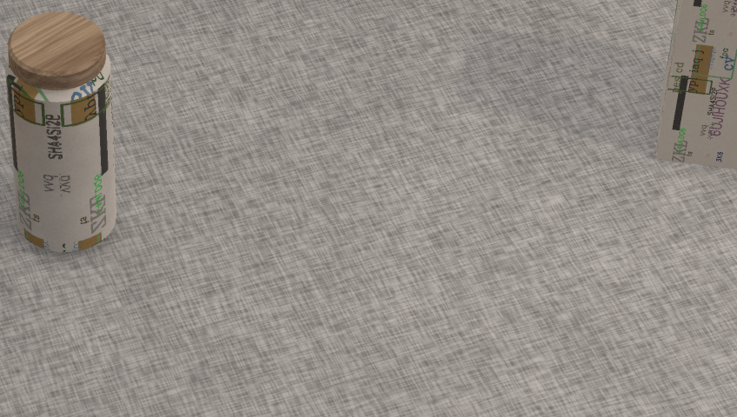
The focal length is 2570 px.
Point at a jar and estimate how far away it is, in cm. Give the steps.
Location: (61, 131)
Edge pixels: (10, 133), (112, 129)
Size in pixels = √((112 − 10)² + (133 − 129)²) = 102 px
Actual size ≈ 6.1 cm
Depth = focal length × actual size / size in pixels = 2570 × 6.1 / 102 = 153.7 cm
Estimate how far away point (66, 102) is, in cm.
150.4
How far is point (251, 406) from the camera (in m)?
1.517
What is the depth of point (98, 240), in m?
1.597
